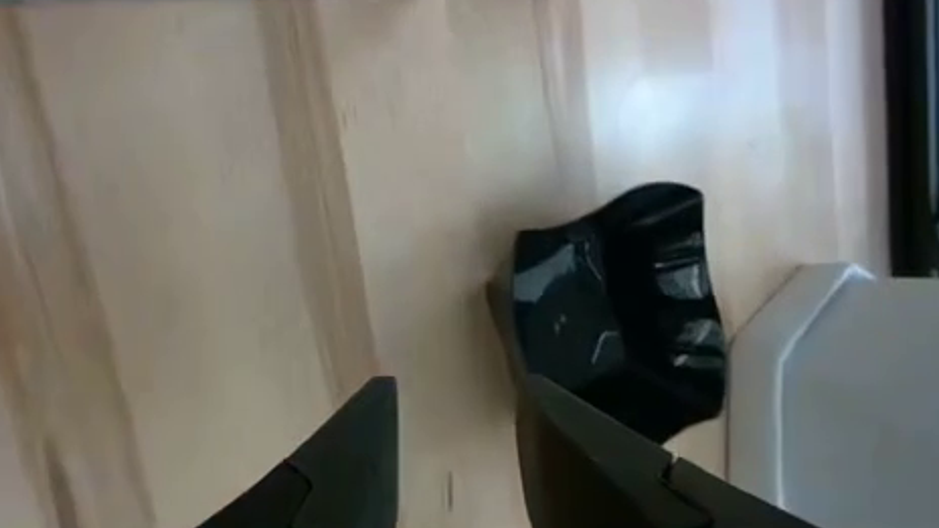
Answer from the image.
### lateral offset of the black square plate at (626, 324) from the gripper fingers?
Around 6.9 cm to the right.

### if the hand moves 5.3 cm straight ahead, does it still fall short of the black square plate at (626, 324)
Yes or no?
yes

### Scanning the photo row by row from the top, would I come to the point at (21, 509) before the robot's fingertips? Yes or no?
No.

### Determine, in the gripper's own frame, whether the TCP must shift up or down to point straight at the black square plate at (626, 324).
Shift down.

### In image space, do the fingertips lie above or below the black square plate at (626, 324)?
The fingertips appear below the black square plate at (626, 324) in the photo.

